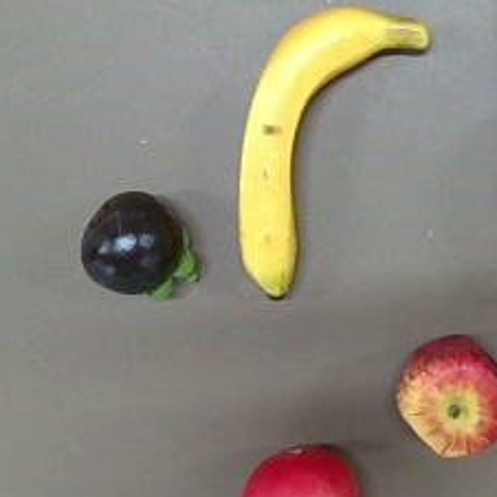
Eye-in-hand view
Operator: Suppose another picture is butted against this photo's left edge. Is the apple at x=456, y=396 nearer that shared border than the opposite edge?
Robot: no
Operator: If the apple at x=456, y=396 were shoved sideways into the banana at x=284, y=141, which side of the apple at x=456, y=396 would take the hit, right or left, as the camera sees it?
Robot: left
